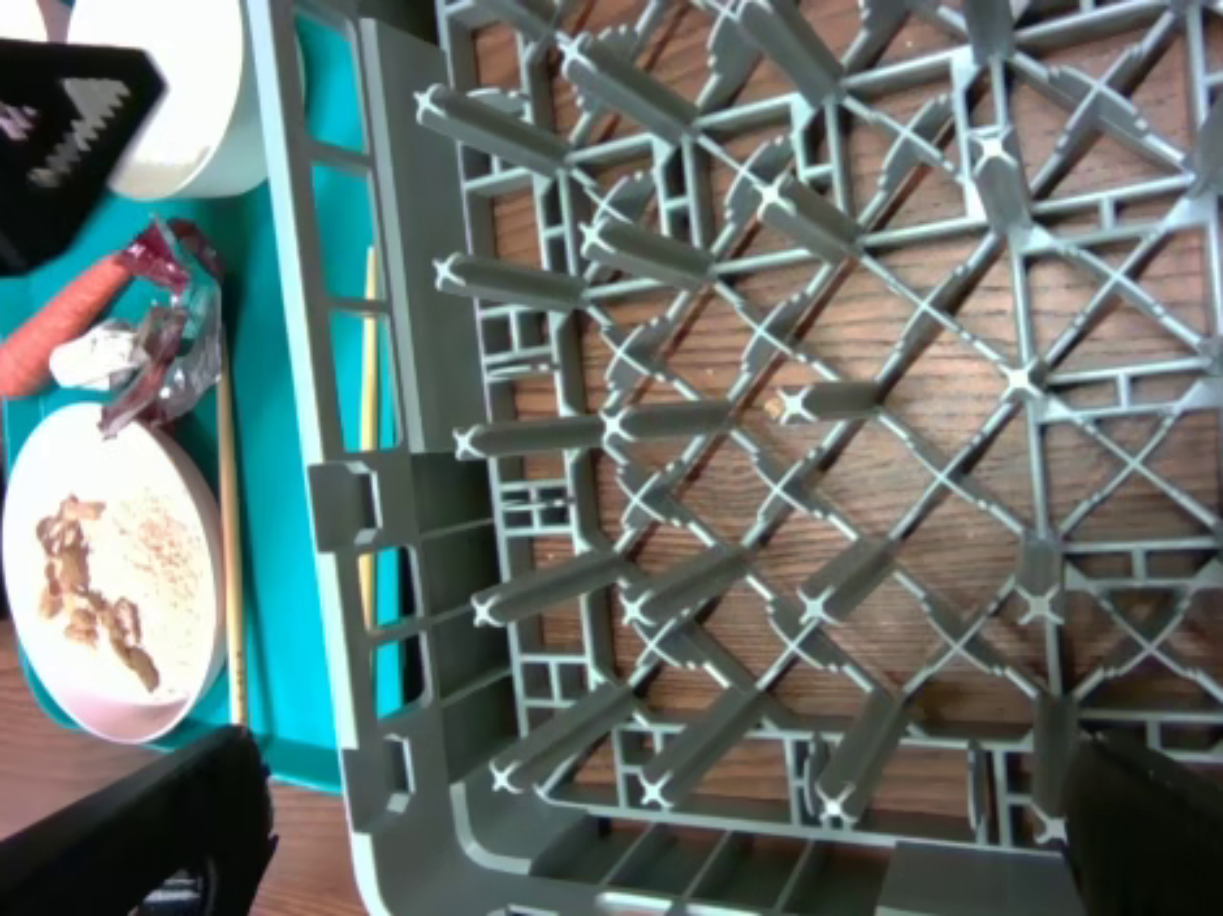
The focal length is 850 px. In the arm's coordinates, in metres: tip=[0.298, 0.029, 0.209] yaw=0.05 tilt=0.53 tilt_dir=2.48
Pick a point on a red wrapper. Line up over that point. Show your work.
Red wrapper: at (167, 352)
Going straight down, the gripper lands at: (918, 518)
Error right in the image ≈ -0.349 m
Error up in the image ≈ 0.060 m
Image right, in the arm's axes = (cos(yaw), sin(yaw)) = (cos(0.05), sin(0.05)) = (0.999, 0.050)
Image up, in the arm's axes = (-sin(yaw), cos(yaw)) = (-0.050, 0.999)
Move = error right * image right + error up * image up = -0.349 * (0.999, 0.050) + 0.060 * (-0.050, 0.999) = (-0.352, 0.042) m
Target = tip + move = (0.298, 0.029) + (-0.352, 0.042) = (-0.054, 0.071) m
Distance to move = sqrt((-0.352)^2 + 0.042^2) = 0.354 m
Already lined up (within 0.02 m)? 0.354 >= 0.02, so no
